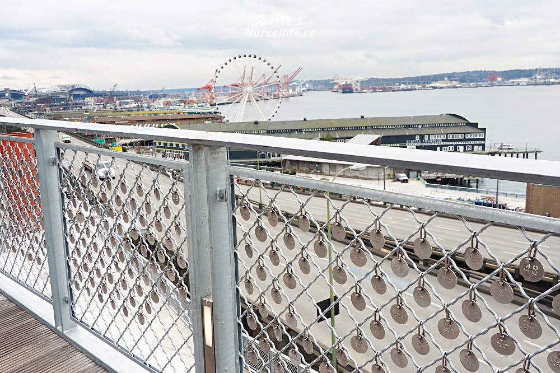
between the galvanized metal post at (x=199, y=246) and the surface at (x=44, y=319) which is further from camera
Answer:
the surface at (x=44, y=319)
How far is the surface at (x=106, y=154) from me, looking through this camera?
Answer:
2.93 m
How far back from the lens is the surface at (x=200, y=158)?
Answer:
2.55 m
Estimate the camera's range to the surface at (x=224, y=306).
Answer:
2.60 m
